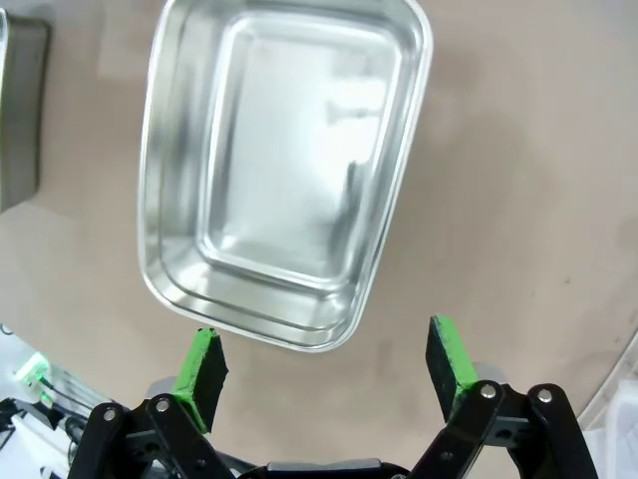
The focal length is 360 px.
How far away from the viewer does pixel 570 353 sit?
0.726 ft

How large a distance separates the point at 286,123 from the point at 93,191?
16.8cm

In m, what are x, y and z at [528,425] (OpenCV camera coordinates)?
(0.058, 0.050, 0.081)

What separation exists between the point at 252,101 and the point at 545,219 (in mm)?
192

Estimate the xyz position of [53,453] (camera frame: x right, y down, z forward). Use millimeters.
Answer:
(-730, 568, 682)

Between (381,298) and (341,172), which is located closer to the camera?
(341,172)

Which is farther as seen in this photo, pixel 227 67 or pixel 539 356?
pixel 539 356

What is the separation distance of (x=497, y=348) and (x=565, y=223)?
10.0cm

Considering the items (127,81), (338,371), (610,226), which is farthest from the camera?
(338,371)

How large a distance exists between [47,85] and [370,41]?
26.1 cm

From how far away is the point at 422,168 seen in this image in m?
0.200

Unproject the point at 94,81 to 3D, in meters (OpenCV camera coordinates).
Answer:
(-0.168, -0.123, 0.215)

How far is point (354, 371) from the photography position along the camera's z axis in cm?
26.1

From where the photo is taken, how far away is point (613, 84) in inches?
6.00

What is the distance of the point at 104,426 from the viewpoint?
0.078m

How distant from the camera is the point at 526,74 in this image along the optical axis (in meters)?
0.166

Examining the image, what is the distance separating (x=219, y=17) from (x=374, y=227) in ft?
0.524

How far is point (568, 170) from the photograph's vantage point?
180 mm

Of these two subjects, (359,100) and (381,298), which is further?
(381,298)

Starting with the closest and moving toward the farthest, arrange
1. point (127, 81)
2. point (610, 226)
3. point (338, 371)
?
point (610, 226)
point (127, 81)
point (338, 371)

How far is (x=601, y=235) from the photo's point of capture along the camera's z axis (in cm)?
18.8

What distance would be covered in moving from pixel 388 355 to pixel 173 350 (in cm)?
18.0

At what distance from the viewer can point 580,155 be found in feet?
0.573
